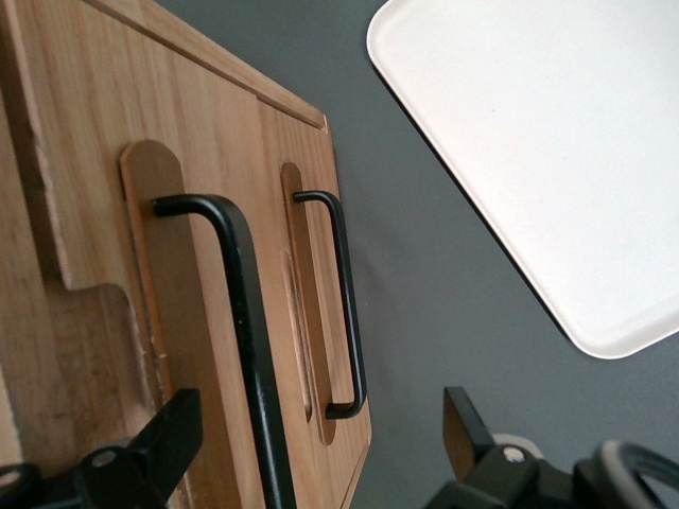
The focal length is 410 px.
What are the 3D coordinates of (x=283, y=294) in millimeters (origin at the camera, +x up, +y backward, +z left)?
(-25, -265, 39)

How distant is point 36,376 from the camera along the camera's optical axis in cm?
10.5

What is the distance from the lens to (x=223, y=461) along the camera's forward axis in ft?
0.545

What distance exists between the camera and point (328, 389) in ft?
1.048

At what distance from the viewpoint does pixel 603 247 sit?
36.4cm

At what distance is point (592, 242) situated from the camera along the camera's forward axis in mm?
365

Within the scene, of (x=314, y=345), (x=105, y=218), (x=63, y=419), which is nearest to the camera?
(x=63, y=419)

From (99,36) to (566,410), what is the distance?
45.5 centimetres

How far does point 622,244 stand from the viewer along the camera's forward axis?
360 millimetres

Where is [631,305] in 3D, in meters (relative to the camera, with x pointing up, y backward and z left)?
(-0.046, -0.365, -0.259)

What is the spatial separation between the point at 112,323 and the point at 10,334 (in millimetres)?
31

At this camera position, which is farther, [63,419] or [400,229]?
[400,229]

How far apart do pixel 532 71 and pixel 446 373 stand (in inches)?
11.70

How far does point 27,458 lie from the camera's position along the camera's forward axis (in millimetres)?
100

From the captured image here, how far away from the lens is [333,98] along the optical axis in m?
0.406

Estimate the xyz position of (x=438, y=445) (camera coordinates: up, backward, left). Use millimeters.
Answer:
(-204, -434, -101)

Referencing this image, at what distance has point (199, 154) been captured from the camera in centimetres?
19.1

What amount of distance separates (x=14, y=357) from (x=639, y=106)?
17.15 inches

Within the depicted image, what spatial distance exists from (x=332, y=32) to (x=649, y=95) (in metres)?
0.286

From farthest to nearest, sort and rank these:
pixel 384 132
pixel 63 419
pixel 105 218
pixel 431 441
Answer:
pixel 431 441
pixel 384 132
pixel 105 218
pixel 63 419

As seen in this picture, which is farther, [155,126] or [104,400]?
[155,126]

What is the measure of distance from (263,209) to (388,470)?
1.143 ft
